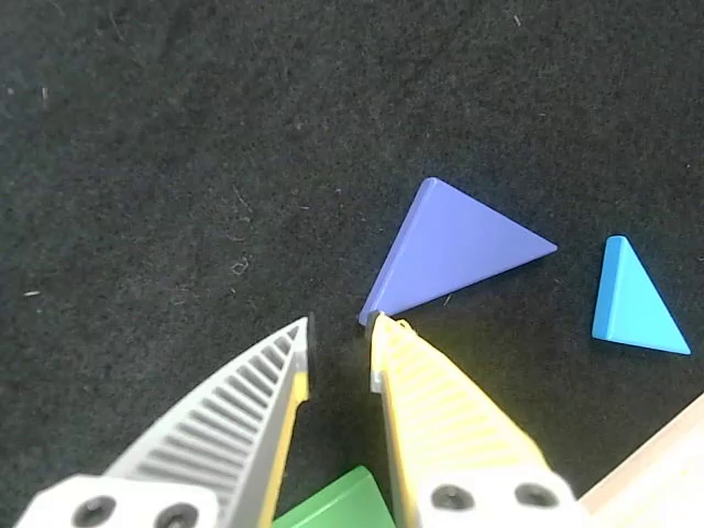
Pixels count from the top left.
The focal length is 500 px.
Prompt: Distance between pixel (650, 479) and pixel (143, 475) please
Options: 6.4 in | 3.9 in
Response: 6.4 in

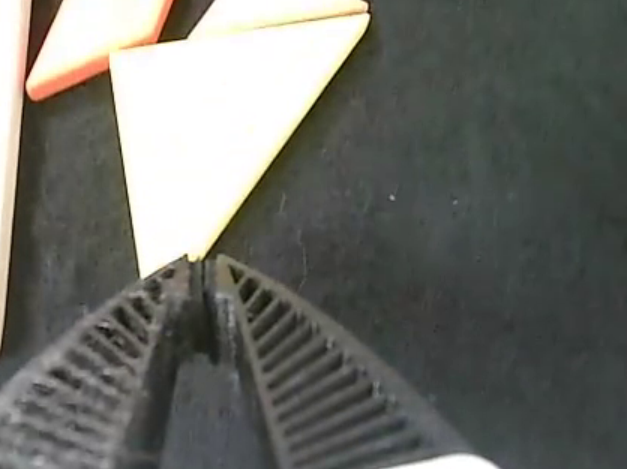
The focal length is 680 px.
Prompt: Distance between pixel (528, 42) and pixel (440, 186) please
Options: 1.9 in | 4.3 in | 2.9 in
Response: 1.9 in

